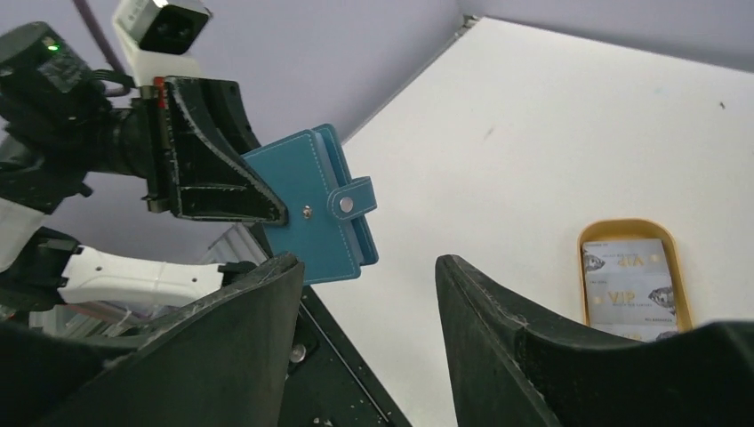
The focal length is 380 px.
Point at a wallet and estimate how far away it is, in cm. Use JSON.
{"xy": [300, 164], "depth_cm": 25.6}
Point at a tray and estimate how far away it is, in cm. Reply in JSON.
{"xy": [629, 229], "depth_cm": 48.2}
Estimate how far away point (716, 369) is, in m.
0.03
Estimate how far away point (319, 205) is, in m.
0.26
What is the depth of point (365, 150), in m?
0.82
